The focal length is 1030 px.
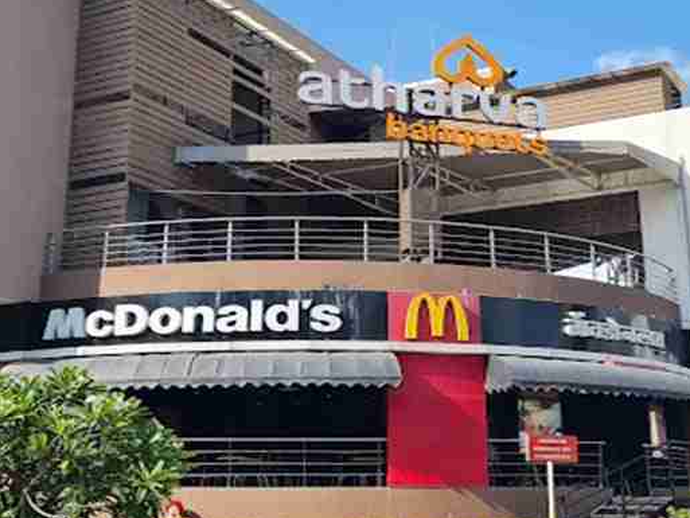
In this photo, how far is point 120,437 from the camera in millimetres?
9324

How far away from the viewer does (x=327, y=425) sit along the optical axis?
779 inches

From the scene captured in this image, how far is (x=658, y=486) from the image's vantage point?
20677mm

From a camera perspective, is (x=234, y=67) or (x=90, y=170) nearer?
(x=90, y=170)

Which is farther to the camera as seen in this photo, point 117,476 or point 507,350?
point 507,350

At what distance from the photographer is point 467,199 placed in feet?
86.8

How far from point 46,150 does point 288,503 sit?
328 inches

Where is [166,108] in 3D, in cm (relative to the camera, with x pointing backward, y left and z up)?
(-2128, 372, 314)

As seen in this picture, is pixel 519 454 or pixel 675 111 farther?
pixel 675 111

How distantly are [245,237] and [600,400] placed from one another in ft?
28.6

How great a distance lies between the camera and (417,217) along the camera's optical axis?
21.4 m

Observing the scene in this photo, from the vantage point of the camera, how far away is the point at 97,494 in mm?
9239

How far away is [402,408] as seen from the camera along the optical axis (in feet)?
56.8

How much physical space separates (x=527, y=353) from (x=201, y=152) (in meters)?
7.85

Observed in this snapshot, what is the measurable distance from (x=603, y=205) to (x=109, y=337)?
1312cm

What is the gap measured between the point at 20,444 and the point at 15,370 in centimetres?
883

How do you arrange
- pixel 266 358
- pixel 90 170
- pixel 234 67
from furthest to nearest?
1. pixel 234 67
2. pixel 90 170
3. pixel 266 358

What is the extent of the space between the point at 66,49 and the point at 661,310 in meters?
13.3

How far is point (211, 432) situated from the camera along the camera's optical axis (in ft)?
64.8

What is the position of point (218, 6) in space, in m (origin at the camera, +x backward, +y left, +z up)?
(-23.15, 2.87, 5.74)

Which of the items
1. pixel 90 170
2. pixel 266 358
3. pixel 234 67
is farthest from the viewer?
pixel 234 67

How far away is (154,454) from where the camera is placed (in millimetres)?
9587

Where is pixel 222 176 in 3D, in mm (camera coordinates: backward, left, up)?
(-22908, 2732, 1838)
